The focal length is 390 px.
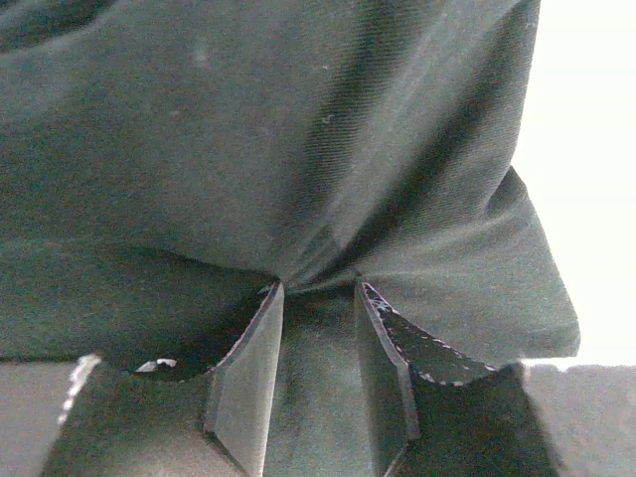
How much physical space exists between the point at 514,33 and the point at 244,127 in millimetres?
82

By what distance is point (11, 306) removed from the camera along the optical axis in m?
0.10

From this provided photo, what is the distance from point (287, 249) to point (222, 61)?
0.183 feet

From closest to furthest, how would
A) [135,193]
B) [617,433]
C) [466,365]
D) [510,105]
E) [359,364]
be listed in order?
1. [617,433]
2. [466,365]
3. [135,193]
4. [510,105]
5. [359,364]

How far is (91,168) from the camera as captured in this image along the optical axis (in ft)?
0.30

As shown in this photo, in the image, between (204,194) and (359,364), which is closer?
(204,194)

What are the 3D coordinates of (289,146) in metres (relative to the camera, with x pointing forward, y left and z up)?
(0.107, 0.008, 0.027)

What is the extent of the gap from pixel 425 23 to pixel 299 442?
147 mm

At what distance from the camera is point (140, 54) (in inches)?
3.34

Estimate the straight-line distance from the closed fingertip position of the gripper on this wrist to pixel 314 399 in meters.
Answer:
0.04

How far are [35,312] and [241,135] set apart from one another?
69mm

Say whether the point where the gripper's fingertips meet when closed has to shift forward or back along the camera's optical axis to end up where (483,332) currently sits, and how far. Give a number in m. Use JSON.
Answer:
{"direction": "forward", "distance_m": 0.038}

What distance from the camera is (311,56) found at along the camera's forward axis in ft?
0.31

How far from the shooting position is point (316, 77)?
98mm

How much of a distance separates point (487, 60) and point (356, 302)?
86mm

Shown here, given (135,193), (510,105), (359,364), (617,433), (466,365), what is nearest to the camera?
(617,433)

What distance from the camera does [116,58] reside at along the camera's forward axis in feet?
0.28

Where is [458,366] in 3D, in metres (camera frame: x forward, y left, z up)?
(0.071, -0.025, -0.022)

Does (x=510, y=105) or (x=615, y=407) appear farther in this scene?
(x=510, y=105)

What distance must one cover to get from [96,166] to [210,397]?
6.2 centimetres

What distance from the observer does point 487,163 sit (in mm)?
129

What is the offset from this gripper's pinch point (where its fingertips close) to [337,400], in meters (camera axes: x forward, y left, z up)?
(0.005, -0.008, -0.045)

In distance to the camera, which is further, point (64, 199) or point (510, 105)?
point (510, 105)

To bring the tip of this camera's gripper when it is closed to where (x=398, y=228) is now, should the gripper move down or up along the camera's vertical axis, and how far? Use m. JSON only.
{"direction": "up", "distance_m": 0.023}

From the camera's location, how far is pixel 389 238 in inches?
5.31

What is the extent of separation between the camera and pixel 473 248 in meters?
0.15

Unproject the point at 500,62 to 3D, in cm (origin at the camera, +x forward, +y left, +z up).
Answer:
(11.5, -5.4, 5.4)
